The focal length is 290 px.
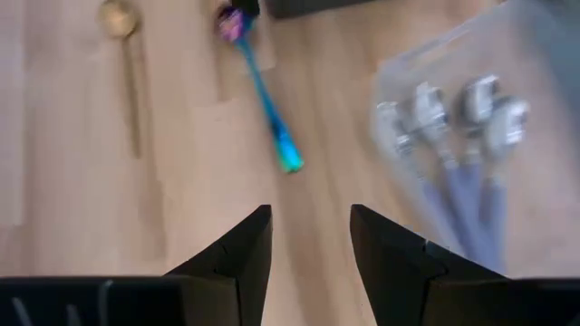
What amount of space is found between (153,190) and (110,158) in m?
0.059

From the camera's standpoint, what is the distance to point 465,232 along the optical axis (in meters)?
0.241

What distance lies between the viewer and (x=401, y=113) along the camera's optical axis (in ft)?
0.915

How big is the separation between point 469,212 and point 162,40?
348mm

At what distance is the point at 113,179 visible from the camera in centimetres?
28.6

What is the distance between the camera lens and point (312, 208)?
0.267 m

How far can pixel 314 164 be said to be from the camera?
0.904 ft

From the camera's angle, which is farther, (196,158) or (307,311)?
(196,158)

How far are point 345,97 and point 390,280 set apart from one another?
0.773 feet

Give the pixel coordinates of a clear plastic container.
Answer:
(471,81)

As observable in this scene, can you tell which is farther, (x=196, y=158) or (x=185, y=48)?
(x=185, y=48)

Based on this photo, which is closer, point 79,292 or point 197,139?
point 79,292

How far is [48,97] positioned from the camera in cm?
31.2

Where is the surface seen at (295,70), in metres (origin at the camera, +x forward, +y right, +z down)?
(0.298, 0.008, -0.097)

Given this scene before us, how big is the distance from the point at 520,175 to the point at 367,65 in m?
0.173

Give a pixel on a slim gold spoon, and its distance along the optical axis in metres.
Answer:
(129, 72), 0.311 metres

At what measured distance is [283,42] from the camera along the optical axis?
30.7cm

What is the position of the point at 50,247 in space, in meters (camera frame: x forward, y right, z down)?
(0.275, -0.226, 0.079)

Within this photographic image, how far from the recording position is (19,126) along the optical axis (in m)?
0.306
